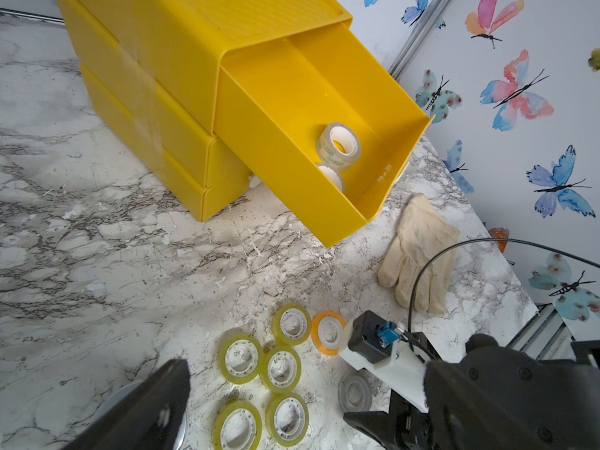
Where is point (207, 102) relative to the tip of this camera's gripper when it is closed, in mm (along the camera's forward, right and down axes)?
(102, -73, -140)

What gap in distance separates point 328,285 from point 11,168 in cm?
40.0

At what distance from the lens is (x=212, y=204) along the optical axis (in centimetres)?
32.1

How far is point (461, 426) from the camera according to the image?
0.234 feet

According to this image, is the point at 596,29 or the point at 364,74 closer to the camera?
the point at 364,74

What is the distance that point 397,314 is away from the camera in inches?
15.63

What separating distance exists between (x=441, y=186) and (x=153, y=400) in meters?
0.679

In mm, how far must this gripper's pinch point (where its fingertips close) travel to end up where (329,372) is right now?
261

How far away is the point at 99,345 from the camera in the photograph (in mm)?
250

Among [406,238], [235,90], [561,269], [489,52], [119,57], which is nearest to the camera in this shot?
[235,90]

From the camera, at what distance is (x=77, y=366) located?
238 mm

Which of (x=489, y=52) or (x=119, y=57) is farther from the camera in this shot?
(x=489, y=52)

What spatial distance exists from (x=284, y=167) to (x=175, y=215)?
0.209 metres

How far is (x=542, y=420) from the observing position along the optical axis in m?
0.118

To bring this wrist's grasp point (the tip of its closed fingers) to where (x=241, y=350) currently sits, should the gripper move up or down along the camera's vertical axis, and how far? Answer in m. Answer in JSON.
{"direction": "down", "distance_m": 0.081}

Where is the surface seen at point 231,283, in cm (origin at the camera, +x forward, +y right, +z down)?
(32.3, -8.7, 7.1)

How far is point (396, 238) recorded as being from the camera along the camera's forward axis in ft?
1.510

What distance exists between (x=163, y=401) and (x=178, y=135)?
0.742 feet

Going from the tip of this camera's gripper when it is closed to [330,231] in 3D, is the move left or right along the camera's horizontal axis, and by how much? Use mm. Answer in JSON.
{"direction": "right", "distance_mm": 23}

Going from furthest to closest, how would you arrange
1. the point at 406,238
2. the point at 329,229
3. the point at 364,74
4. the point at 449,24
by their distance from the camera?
the point at 449,24
the point at 406,238
the point at 364,74
the point at 329,229

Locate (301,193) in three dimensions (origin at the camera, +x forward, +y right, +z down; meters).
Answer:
(0.200, 0.002, -0.023)

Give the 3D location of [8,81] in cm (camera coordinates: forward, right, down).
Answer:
(33.1, -36.7, -16.9)

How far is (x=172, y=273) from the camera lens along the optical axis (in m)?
0.303

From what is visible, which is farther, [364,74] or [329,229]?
[364,74]

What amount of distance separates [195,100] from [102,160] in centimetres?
21.3

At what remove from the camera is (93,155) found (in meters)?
0.330

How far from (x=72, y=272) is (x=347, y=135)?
1.047ft
